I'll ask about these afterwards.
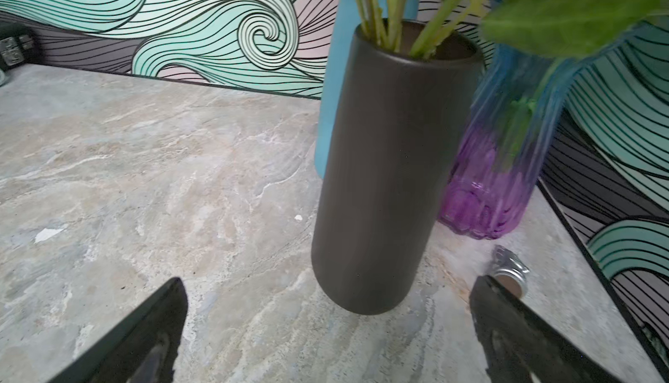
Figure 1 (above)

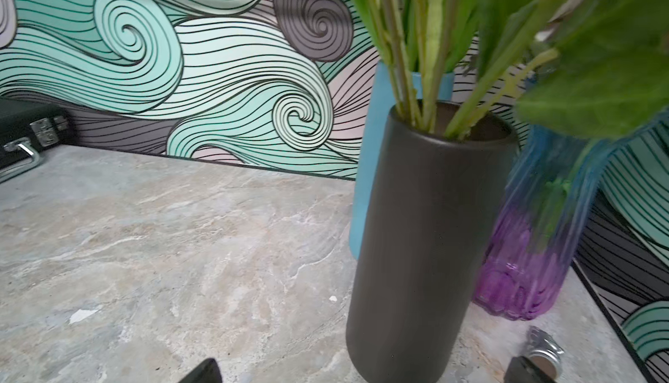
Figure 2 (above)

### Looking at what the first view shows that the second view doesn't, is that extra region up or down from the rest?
down

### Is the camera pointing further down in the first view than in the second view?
yes

